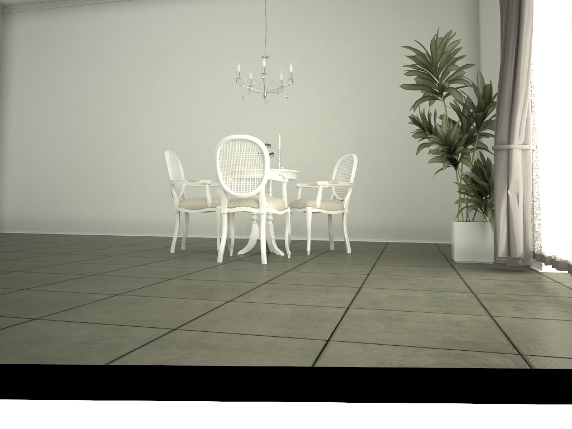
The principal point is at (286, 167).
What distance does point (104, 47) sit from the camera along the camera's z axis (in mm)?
8281

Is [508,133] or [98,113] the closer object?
[508,133]

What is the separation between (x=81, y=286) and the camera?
2.84m

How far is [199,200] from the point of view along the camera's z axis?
4.96 meters

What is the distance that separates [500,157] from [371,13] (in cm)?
418

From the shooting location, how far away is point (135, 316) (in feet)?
6.79

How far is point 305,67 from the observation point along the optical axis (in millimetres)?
7405

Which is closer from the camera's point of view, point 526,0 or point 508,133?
point 526,0

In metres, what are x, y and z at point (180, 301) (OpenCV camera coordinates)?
(-0.52, 0.65, 2.41)

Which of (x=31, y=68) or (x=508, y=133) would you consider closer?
(x=508, y=133)

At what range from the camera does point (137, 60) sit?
8108mm

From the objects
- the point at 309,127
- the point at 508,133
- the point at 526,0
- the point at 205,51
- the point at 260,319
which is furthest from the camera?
the point at 205,51

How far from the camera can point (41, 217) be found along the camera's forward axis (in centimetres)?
830

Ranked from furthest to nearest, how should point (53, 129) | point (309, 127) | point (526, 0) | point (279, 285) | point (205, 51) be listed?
point (53, 129) > point (205, 51) > point (309, 127) > point (526, 0) > point (279, 285)

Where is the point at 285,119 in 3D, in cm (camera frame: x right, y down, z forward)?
(0, -73, 742)

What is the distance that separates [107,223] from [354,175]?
4667 mm

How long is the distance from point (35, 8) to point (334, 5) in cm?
530

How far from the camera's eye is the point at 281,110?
7442 mm

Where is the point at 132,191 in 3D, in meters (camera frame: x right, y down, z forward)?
(-2.47, 0.38, 7.94)

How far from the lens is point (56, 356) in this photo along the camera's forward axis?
1506 millimetres

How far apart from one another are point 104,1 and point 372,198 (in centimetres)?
555

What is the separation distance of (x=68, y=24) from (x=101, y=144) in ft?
7.30

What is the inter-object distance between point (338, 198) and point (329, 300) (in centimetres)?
299
